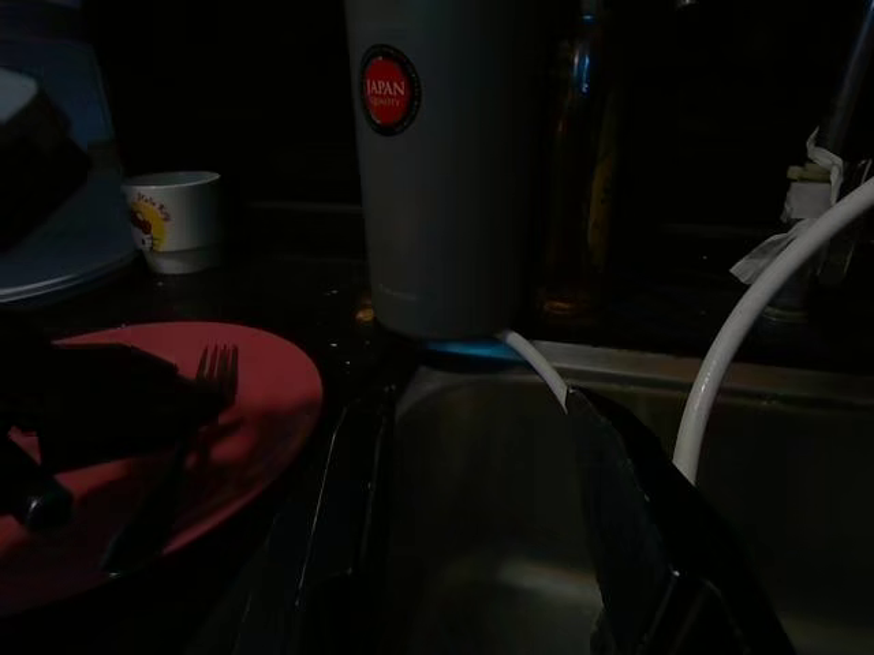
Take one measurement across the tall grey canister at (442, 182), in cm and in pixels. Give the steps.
True size: about 11.1 cm
Opposite edges: (361, 182), (533, 182)
Size in pixels = 533 - 361 = 172 px
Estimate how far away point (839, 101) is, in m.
0.33
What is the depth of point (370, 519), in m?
0.07
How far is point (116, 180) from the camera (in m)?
0.48
